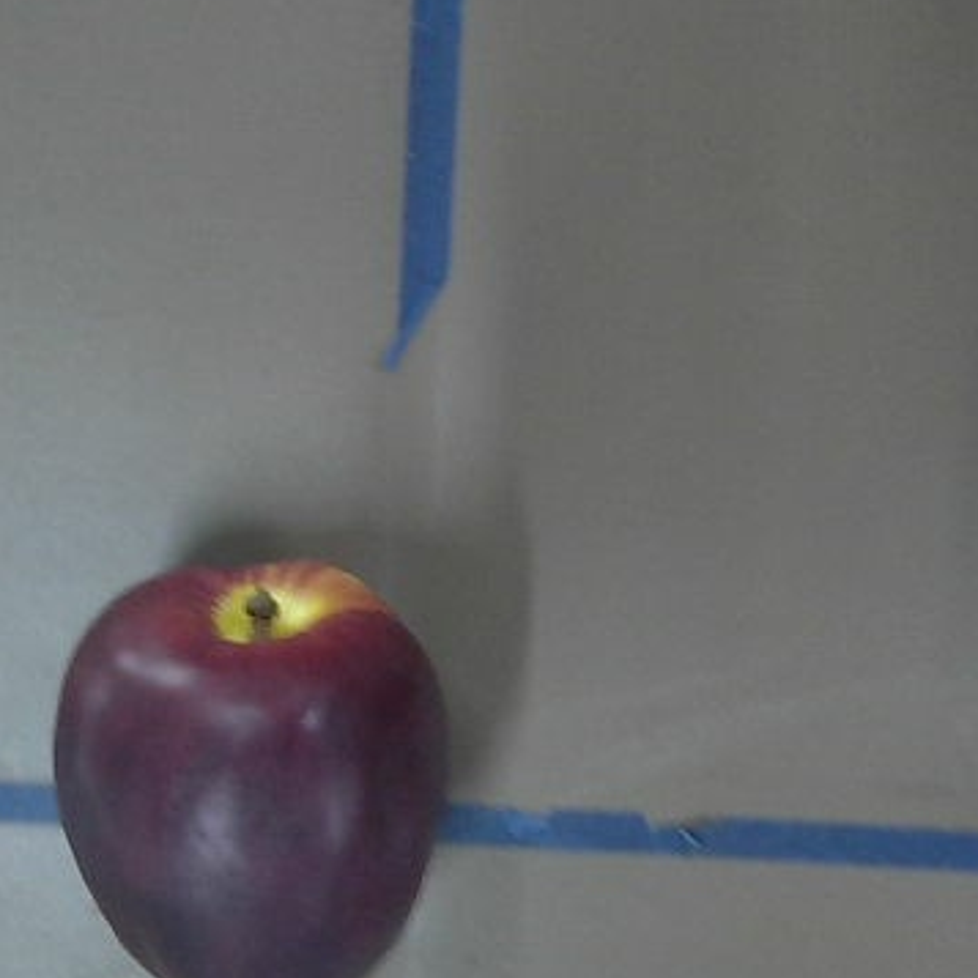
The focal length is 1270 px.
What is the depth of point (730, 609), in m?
0.25
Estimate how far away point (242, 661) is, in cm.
22.5
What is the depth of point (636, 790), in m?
0.26
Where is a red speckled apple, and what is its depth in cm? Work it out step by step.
Location: (250, 743)
Edges: (58, 791), (442, 791)
Apparent span = 442 - 58 = 384 px
Physical span ≈ 7.2 cm
Depth = focal length · physical span / apparent span = 1270 · 7.2 / 384 = 23.8 cm
